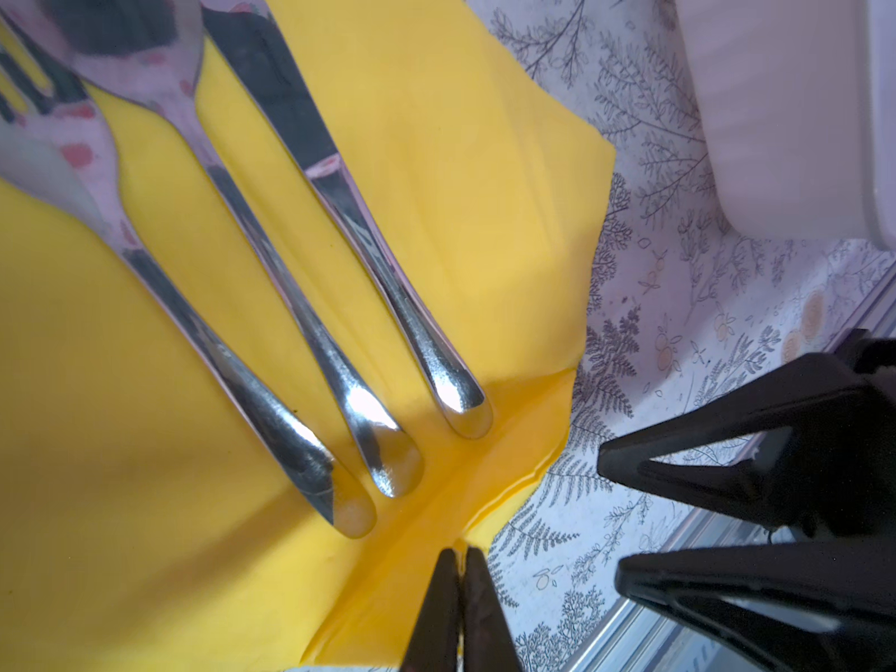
Along the image's vertical axis, the fork @ (47, 148) is displaced from the napkin @ (140, 549) in this direction: up.
To align with the gripper, the napkin @ (140, 549) must be shifted in the image frame to the right.
For horizontal centring in the image, the fork @ (47, 148) has to move to the right.
